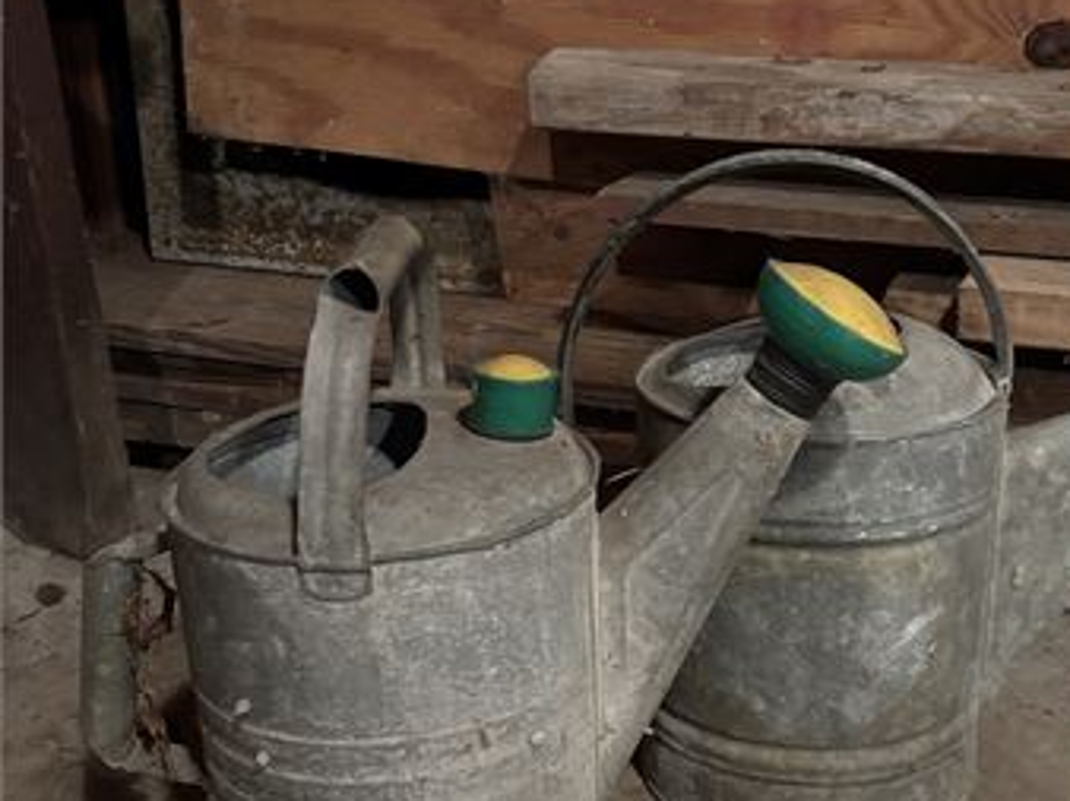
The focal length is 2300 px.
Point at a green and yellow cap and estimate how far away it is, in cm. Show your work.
Position in the image: (827, 324)
Edge pixels: (761, 277), (894, 368)
Size in the image = sqrt((894 - 761)**2 + (368 - 277)**2) = 161 px
Actual size ~ 9.0 cm
Depth = focal length * actual size / size in the image = 2300 * 9.0 / 161 = 128.6 cm
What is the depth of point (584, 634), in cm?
134.9
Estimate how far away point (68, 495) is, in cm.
189.2
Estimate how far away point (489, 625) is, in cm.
129.4
